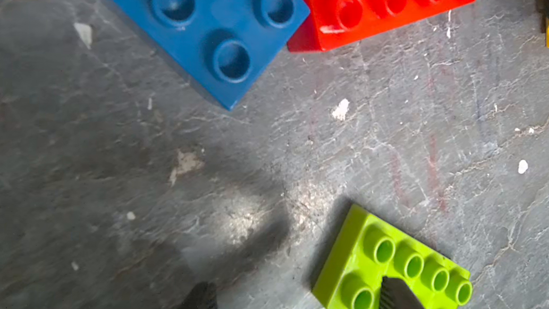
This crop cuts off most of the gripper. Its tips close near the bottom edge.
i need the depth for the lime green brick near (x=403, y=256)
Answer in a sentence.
From the viewpoint of this photo, the lime green brick near (x=403, y=256) is 12.2 cm away.

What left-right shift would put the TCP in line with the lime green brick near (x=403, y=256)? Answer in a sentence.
The TCP must translate sideways to align with the lime green brick near (x=403, y=256), by 3.6 cm to the right.

